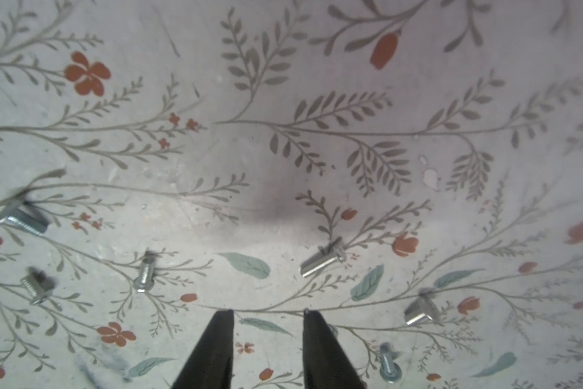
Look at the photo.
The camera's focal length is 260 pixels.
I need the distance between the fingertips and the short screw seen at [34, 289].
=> Approx. 11.1 centimeters.
